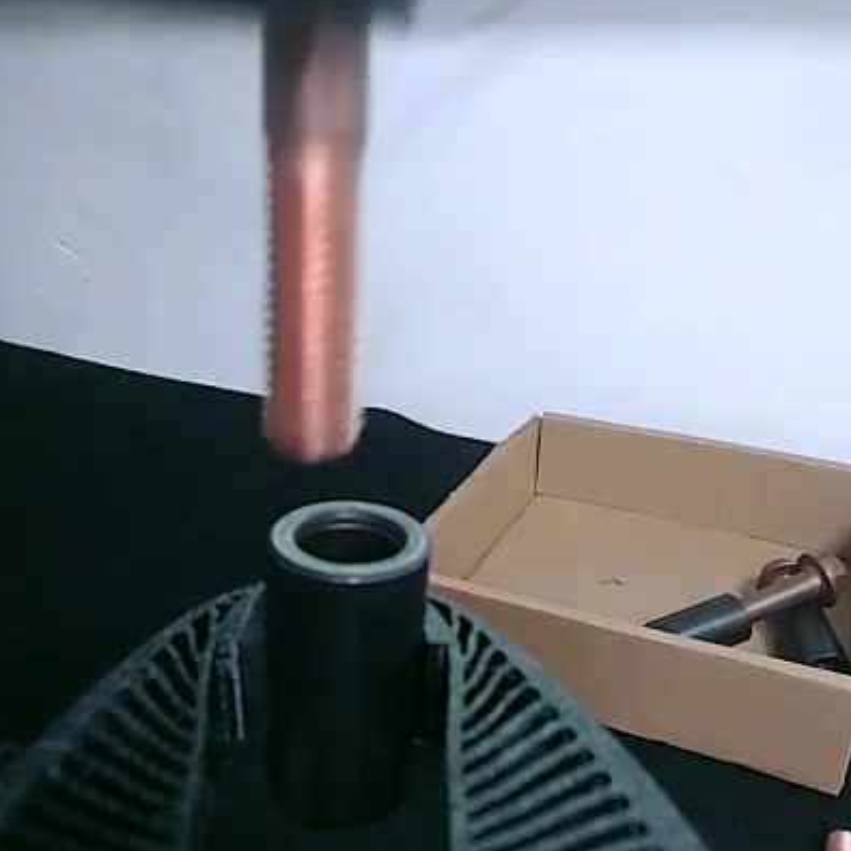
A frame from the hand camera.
| width of the upright sleeve in scene | 19 mm |
| the upright sleeve size along longest axis | 41 mm |
